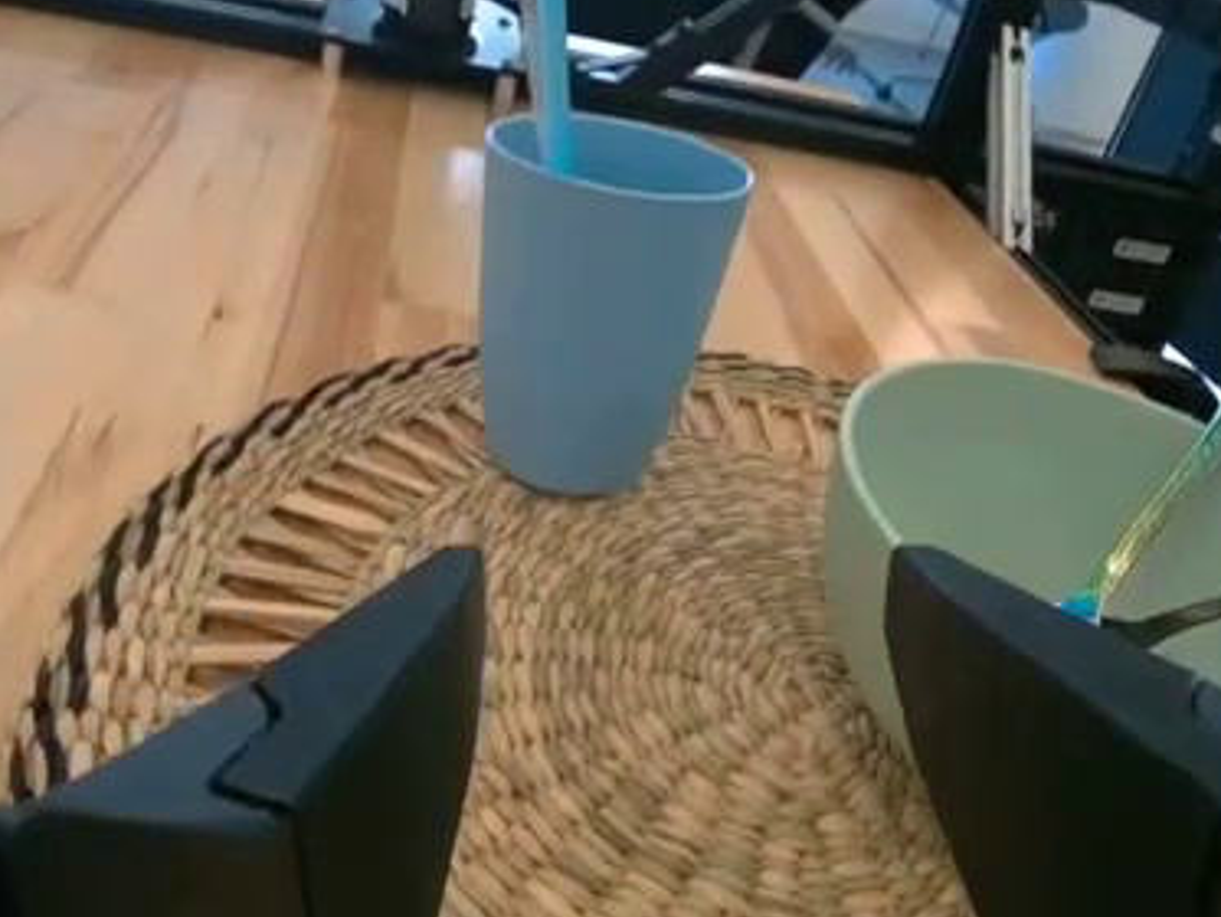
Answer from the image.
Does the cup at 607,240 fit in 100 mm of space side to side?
Yep
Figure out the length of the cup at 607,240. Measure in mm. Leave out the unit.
116
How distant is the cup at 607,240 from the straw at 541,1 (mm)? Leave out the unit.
62
